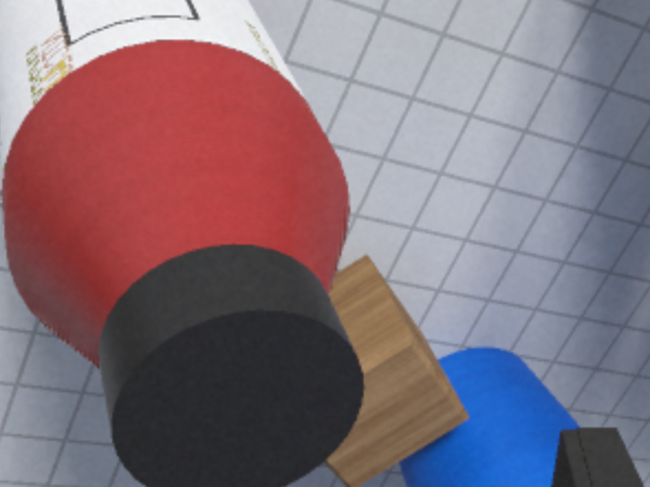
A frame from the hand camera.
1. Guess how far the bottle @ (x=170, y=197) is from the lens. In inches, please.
5.1 in, roughly.
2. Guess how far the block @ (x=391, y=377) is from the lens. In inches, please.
9.9 in, roughly.
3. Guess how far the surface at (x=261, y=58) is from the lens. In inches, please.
6.1 in, roughly.
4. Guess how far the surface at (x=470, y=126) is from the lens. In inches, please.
10.3 in, roughly.
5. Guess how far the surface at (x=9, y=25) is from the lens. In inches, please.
6.9 in, roughly.
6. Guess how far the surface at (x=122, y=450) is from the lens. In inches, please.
4.7 in, roughly.
